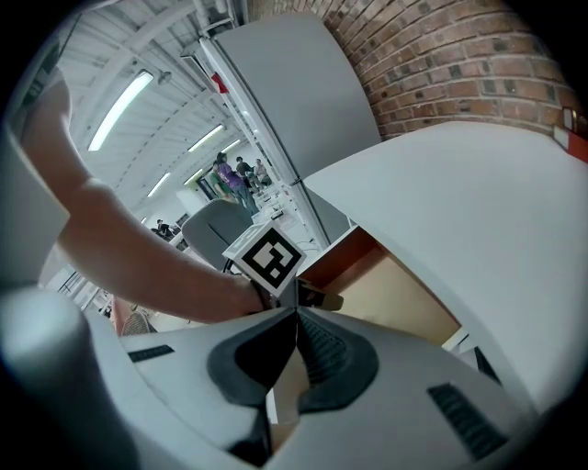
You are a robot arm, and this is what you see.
Question: Which sits closer to the camera, point (262,232) or point (333,129), in this frame?
Answer: point (262,232)

Question: Measure point (333,129) to point (262,232), straight line. No need to be exact.
Answer: ~64 cm

Question: What depth would a depth sensor at the camera report for point (192,144)? No need to be exact.
Answer: ~312 cm

